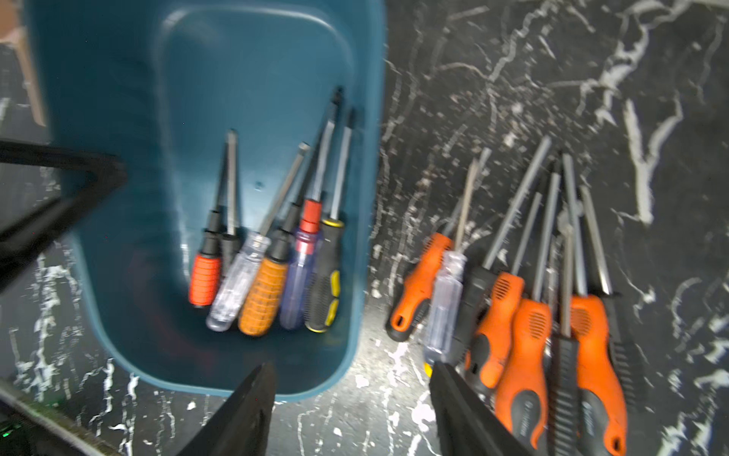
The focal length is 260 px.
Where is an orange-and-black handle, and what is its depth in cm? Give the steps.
Pixel: (408, 312)
Opposite edges: (396, 341), (443, 235)
Size in the image = √((443 - 396)² + (341 - 235)²) = 116 px
Real size ≈ 8.2 cm
Distance = focal length × real size / size in the image = 260 × 8.2 / 116 = 18.4 cm
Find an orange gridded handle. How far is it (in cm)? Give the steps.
Pixel: (206, 268)
Opposite edges: (201, 306), (207, 258)
Size in the image = √((207 - 201)² + (306 - 258)²) = 48 px
Real size ≈ 3.8 cm
Distance = focal length × real size / size in the image = 260 × 3.8 / 48 = 20.6 cm
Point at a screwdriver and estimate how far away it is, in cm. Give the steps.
Pixel: (307, 233)
Opposite edges: (288, 329), (333, 94)
Size in the image = √((333 - 288)² + (329 - 94)²) = 239 px
Real size ≈ 17.1 cm
Distance = focal length × real size / size in the image = 260 × 17.1 / 239 = 18.6 cm
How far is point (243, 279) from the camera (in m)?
0.191
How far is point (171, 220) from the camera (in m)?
0.199
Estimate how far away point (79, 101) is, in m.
0.134
